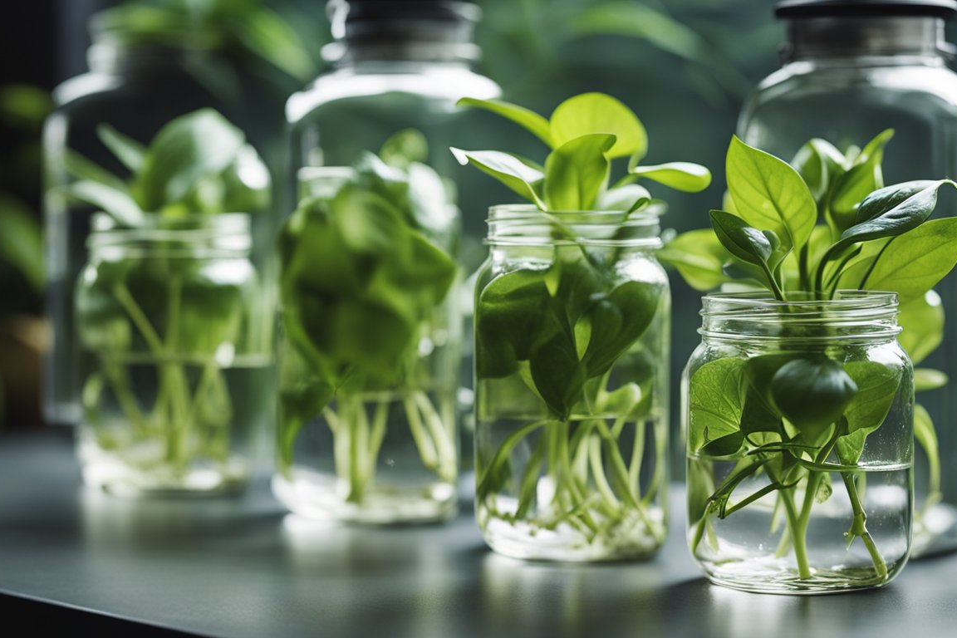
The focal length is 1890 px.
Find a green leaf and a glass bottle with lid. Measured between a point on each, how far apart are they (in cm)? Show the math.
Green leaf: at (890, 213), depth ≈ 67.2 cm
Glass bottle with lid: at (136, 110), depth ≈ 100.7 cm
Offset in the image plane ≈ 33.5 cm
Depth offset = 100.7 − 67.2 = 33.5 cm
Distance = √(offset in the image plane² + depth offset²) = √(33.5² + 33.5²) = 47.4 cm
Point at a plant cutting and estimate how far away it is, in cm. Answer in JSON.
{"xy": [573, 341], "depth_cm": 71.9}
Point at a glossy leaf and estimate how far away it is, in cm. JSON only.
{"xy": [769, 193], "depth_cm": 69.4}
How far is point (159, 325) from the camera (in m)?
0.917
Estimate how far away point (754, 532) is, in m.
0.702
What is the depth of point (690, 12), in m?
0.992
